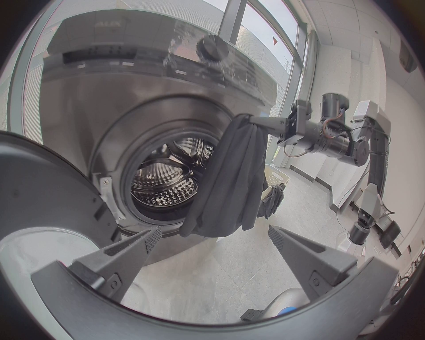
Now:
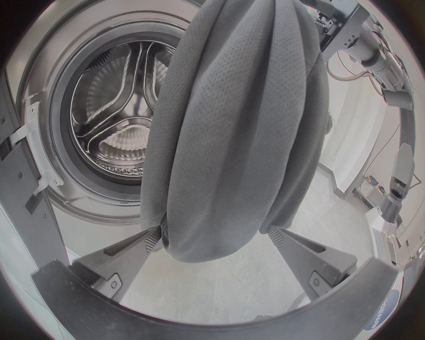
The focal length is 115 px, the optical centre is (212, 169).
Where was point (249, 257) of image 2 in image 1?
[244, 264]
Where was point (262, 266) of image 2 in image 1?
[254, 272]
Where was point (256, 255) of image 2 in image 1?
[249, 263]
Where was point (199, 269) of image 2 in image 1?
[204, 272]
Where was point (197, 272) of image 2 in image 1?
[202, 274]
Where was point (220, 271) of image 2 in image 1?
[220, 274]
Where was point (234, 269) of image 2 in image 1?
[231, 273]
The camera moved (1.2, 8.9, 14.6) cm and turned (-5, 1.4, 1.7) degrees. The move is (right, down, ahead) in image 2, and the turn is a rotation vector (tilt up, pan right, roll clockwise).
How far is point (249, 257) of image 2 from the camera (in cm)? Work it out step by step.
Same point in image 1: (244, 264)
Lens distortion: too large to triangulate
Depth ≈ 44.9 cm
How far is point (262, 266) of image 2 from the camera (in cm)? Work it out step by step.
Same point in image 1: (254, 272)
Lens distortion: too large to triangulate
Depth ≈ 41.2 cm
